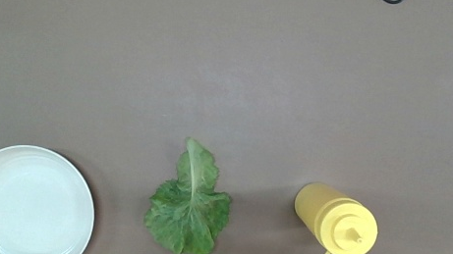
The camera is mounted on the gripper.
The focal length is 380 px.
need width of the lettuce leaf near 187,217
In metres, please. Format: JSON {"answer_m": 0.112}
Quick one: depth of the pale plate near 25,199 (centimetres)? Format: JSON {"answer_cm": 56.4}
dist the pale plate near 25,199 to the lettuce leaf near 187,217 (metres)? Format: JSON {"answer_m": 0.245}
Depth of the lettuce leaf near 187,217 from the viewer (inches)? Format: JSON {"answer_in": 21.8}
